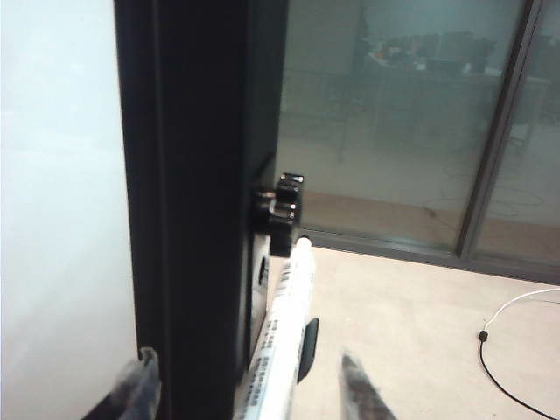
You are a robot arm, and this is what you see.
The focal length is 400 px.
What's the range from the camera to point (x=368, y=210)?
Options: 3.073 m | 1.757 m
1.757 m
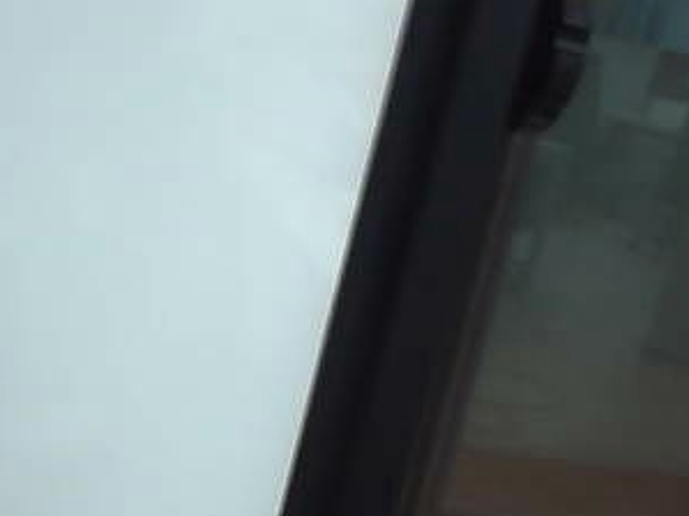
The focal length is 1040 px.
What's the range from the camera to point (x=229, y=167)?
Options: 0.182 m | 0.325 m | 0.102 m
0.325 m
